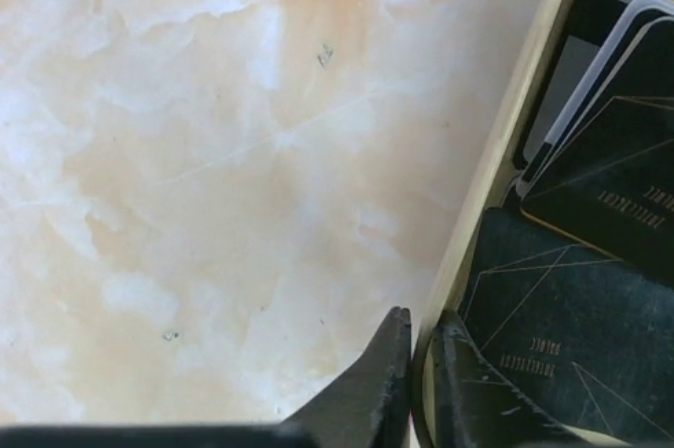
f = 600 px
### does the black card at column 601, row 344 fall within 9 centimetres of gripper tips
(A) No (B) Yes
(B)

